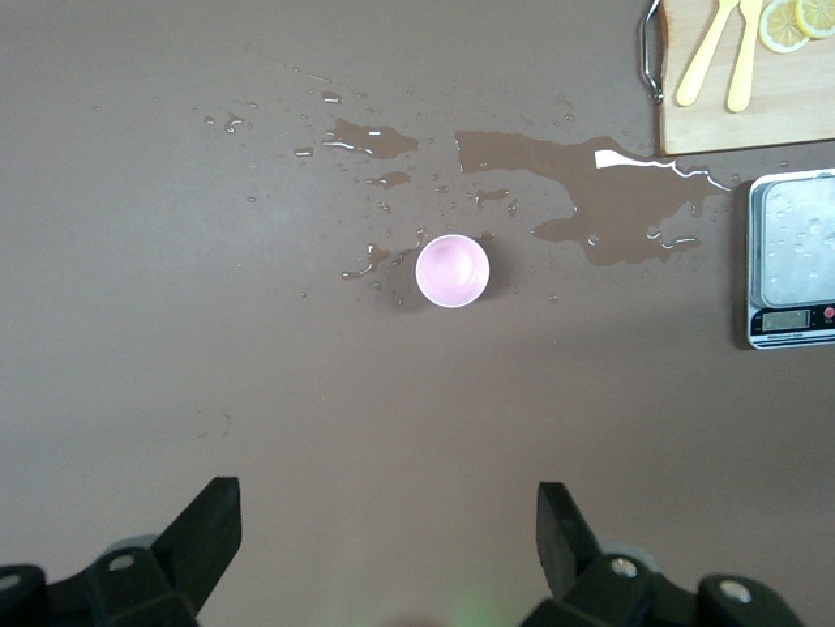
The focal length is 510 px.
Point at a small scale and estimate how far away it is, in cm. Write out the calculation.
Pixel: (792, 203)
Edges: (790, 173), (790, 346)
Size in the image = 346 - 173 = 173 px
Actual size ≈ 20.3 cm
Depth = focal length * actual size / size in the image = 510 * 20.3 / 173 = 59.8 cm
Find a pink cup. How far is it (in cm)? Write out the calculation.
Pixel: (453, 267)
Edges: (426, 245), (478, 296)
Size in the image = sqrt((478 - 426)^2 + (296 - 245)^2) = 73 px
Actual size ≈ 8.0 cm
Depth = focal length * actual size / size in the image = 510 * 8.0 / 73 = 55.9 cm
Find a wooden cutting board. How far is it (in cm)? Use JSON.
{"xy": [789, 110], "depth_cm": 56.0}
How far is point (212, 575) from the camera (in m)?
0.129
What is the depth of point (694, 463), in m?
0.652
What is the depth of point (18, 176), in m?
0.602
